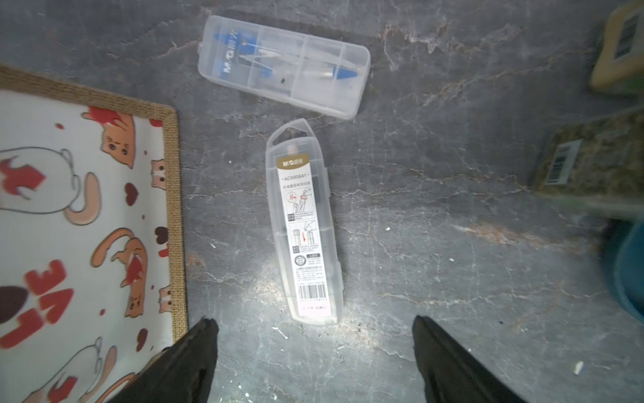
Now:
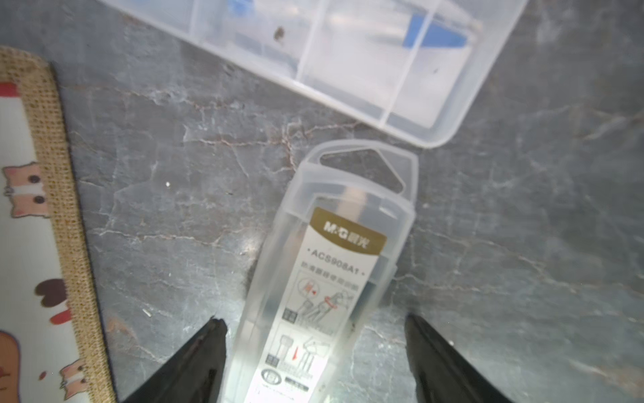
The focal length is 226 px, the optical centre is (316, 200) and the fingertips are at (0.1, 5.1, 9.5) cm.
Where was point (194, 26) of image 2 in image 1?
[246, 84]
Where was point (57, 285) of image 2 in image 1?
[164, 231]
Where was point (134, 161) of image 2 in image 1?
[213, 152]
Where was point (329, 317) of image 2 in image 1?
[307, 205]
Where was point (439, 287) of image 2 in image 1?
[375, 194]
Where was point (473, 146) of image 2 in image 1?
[375, 117]
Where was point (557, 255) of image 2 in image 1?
[427, 164]
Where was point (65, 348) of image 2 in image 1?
[163, 275]
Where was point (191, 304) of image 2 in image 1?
[240, 233]
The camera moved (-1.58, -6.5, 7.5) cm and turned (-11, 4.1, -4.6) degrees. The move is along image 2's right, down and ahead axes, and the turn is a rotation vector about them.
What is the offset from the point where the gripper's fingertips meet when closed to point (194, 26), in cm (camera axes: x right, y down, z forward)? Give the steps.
Match in image 1: (246, 84)
Lens distortion: small
With the camera's turn undone = (246, 84) rotated by (11, -4.1, 4.6) degrees = (230, 11)
Parallax in x = 230 - 194 = 36 px
Pixels from centre = 230 - 316 = -86 px
Depth = (focal length × move right - pixels from centre × move ahead) / parallax = (226 × (-1.58) - (-86) × 7.5) / 36 = (-357.08 - (-645)) / 36 = 287.92 / 36 = 8.0 cm
Right of the camera ≈ -4.3 cm
Down from the camera ≈ -5.8 cm
Offset = (right, down, depth) - fingertips = (-4.3, -5.8, 8.0) - (0.1, 5.1, 9.5) = (-4.4, -10.9, -1.5) cm
Between the fingers? no
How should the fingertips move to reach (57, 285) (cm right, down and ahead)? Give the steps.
Match in image 1: (164, 231)
Lens distortion: small
With the camera's turn undone = (164, 231) rotated by (11, -4.1, 4.6) degrees = (139, 174)
Parallax in y = 174 - 285 = -111 px
Pixels from centre = 174 - 200 = -26 px
Depth = (focal length × move down - pixels from centre × move ahead) / parallax = (226 × (-6.5) - (-26) × 7.5) / (-111) = (-1469 - (-195)) / (-111) = -1274 / (-111) = 11.5 cm
Right of the camera ≈ -13.2 cm
Down from the camera ≈ 4.1 cm
Offset = (right, down, depth) - fingertips = (-13.2, 4.1, 11.5) - (0.1, 5.1, 9.5) = (-13.3, -1.0, 2.0) cm
Between the fingers? no
